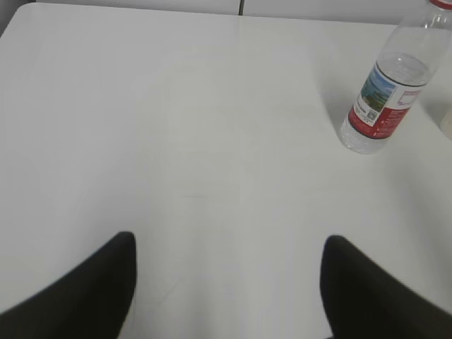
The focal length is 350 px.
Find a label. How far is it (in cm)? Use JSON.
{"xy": [381, 104], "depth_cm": 39.8}
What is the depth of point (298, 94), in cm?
54.9
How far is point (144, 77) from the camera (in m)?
0.542
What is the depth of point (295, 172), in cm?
44.7
